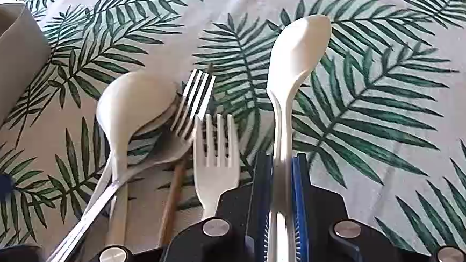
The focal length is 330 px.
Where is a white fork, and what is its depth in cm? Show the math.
Location: (215, 165)
Edge pixels: (193, 167), (240, 165)
Size in pixels = sqrt((240 - 193)^2 + (167 - 165)^2) = 47 px
Actual size: about 2.5 cm
Distance = focal length * actual size / size in pixels = 330 * 2.5 / 47 = 17.6 cm
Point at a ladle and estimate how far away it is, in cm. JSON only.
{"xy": [127, 107], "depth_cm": 17.5}
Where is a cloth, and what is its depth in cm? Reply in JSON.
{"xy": [417, 20], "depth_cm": 24.0}
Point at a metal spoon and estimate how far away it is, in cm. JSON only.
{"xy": [94, 197], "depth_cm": 15.8}
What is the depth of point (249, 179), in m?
0.166
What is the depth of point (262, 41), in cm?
23.6
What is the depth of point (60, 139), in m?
0.190
